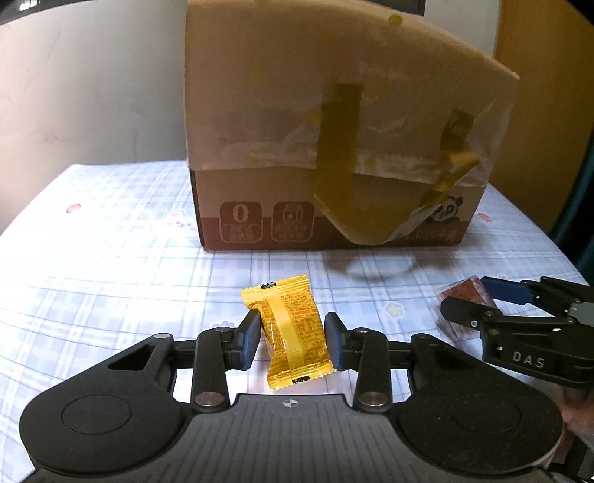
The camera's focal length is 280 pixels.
If I drew a straight line from the yellow snack packet at (289, 326) to the tall cardboard box at (334, 148), how long would it be?

about 12.8 cm

Tell me the distance between the checked tablecloth at (111, 242) and point (111, 145).

about 88.7 cm

I'm wondering how far point (336, 365) is from point (502, 287).

about 20.3 cm

Now find how far point (421, 36) is from point (331, 321).

about 19.4 cm

Tell me how far it is between point (408, 138) and point (133, 256).

about 27.5 cm

Which has the larger distance to the camera, the tall cardboard box at (334, 148) or the checked tablecloth at (111, 242)?

the checked tablecloth

